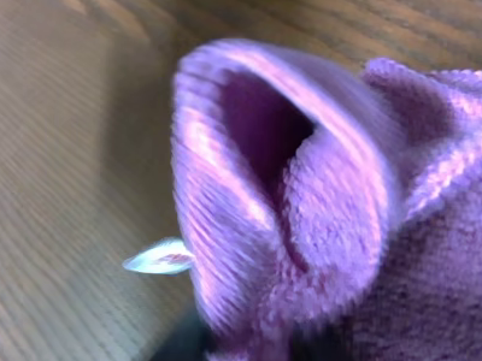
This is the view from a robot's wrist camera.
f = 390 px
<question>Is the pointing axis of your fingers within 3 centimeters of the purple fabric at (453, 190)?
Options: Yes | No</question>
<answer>No</answer>
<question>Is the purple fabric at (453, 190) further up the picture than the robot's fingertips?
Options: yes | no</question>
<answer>yes</answer>
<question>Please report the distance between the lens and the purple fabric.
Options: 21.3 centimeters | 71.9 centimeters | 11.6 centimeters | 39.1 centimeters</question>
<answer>11.6 centimeters</answer>
